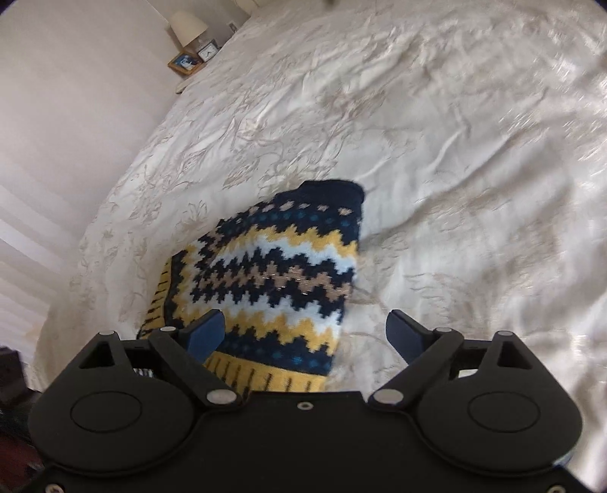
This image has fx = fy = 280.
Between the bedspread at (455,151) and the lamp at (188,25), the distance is 1.767m.
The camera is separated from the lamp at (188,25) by 1.155m.
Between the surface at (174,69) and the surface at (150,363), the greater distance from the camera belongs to the surface at (174,69).
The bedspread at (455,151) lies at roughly 0.211m from the camera.
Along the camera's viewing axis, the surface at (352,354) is 0.180m out.
